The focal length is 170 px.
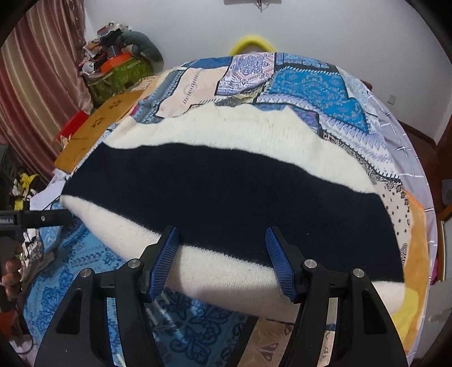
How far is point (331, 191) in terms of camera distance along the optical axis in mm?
144

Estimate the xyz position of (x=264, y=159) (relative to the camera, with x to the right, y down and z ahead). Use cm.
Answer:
(4.2, -2.7, 16.3)

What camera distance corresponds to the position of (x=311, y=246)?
111 millimetres

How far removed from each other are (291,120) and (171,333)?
0.260m

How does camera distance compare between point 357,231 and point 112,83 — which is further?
point 112,83

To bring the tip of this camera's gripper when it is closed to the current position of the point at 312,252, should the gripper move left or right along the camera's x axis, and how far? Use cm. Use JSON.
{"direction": "right", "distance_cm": 6.4}

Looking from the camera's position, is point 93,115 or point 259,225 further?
point 93,115

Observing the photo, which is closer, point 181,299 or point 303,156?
point 181,299

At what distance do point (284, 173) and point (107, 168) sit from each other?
210 mm

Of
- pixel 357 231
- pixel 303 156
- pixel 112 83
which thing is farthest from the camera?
pixel 112 83

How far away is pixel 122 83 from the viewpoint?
43.46 inches

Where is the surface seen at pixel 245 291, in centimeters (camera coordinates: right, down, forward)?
(1.5, 6.5, 9.4)

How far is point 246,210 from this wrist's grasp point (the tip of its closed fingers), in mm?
27

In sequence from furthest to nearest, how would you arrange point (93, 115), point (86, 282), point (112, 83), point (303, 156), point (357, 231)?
point (112, 83) → point (93, 115) → point (303, 156) → point (357, 231) → point (86, 282)

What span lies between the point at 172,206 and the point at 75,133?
2.866 feet

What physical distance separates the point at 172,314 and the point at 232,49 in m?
1.520

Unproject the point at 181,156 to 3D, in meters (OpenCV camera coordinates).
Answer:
(-0.040, -0.031, 0.173)

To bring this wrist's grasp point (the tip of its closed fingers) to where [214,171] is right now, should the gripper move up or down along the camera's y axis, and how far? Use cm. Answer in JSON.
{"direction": "up", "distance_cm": 5.1}

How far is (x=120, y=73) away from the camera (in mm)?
1046

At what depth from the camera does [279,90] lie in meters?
0.314

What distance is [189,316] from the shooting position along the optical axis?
0.096 meters

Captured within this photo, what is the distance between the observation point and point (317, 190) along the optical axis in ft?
0.471

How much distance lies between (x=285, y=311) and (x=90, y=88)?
2.038m

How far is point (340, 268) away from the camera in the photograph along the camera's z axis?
3.77 inches

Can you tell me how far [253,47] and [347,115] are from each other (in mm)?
1147

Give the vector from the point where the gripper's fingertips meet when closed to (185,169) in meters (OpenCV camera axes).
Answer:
(-0.034, -0.053, 0.033)

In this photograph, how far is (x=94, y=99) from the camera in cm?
126.8
